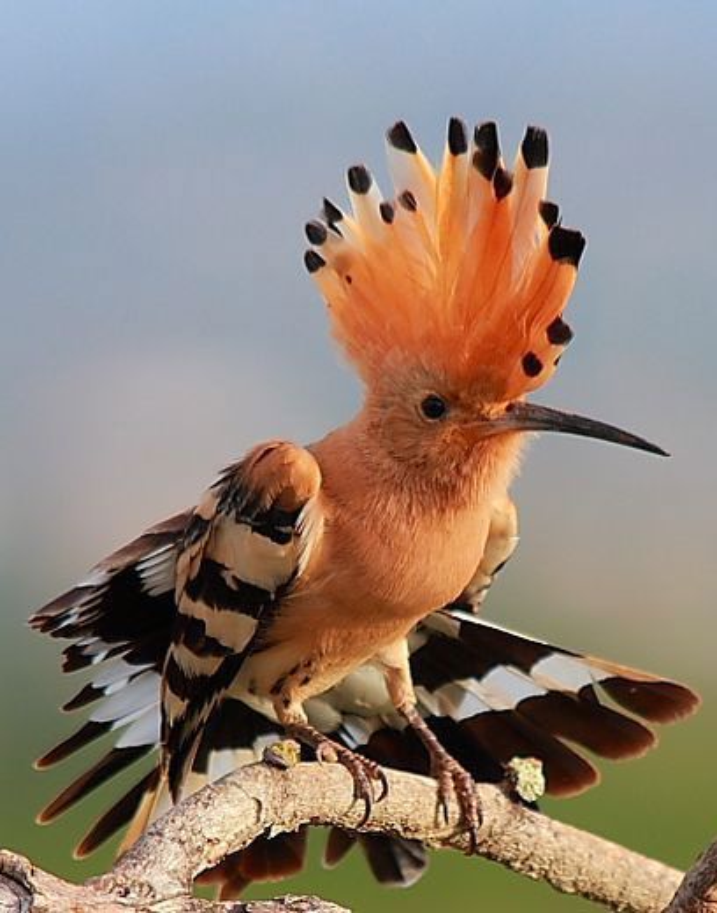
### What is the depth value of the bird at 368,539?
Roughly 28.6 inches.

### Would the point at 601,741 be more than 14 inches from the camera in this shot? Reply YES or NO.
YES.

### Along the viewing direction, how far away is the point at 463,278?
About 28.2 inches from the camera.

